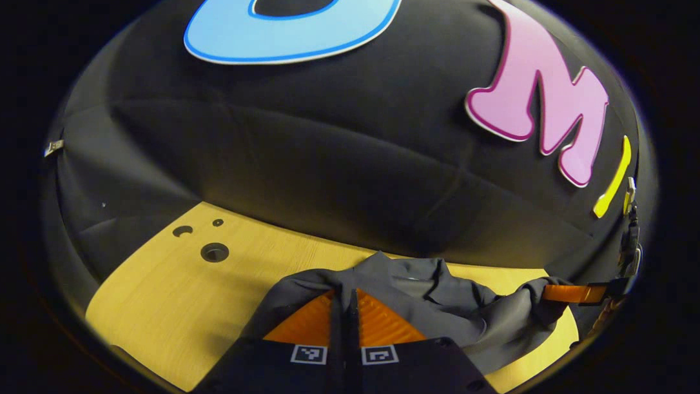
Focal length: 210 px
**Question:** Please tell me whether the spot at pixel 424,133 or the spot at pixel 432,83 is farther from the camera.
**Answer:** Looks like the spot at pixel 424,133.

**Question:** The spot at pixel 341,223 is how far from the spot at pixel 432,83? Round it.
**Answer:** approx 27 cm

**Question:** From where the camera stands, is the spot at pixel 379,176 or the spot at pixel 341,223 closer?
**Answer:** The spot at pixel 379,176, by the look of it.

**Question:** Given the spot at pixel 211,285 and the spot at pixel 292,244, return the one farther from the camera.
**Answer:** I'd go with the spot at pixel 292,244.

